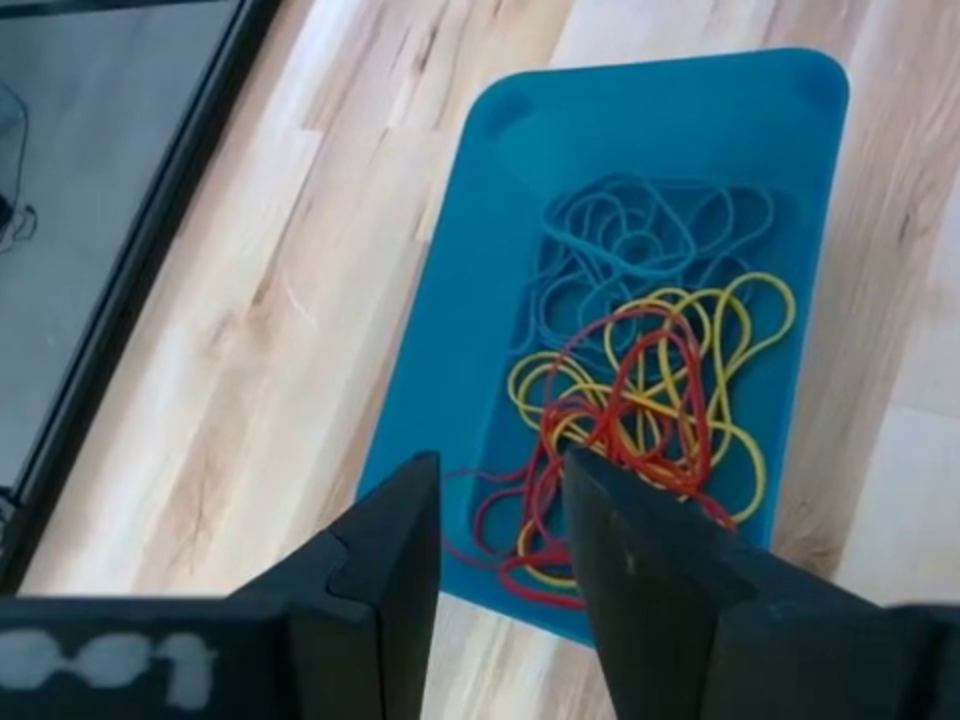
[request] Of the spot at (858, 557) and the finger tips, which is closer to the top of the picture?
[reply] the finger tips
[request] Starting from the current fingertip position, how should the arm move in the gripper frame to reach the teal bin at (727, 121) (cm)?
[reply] right 8.8, then up 5.9, then forward 14.9
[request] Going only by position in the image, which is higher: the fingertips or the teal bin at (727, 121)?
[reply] the teal bin at (727, 121)
